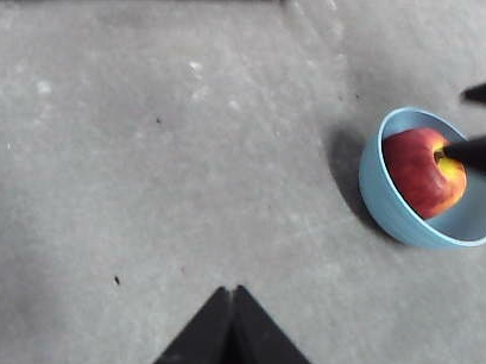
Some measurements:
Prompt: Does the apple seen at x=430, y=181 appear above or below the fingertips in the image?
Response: above

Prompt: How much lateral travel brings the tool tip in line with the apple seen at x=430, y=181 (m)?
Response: 0.150 to the right

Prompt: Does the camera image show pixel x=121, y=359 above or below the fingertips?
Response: below

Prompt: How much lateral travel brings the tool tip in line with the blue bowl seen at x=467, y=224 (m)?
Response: 0.193 to the right

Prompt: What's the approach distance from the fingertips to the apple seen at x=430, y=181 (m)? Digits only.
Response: 0.279

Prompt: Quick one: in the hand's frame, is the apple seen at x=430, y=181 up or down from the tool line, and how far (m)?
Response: 0.081 down

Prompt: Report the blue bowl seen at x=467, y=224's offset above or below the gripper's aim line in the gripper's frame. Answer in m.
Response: 0.127 down

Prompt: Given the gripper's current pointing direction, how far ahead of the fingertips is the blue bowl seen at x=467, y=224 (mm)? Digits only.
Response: 298

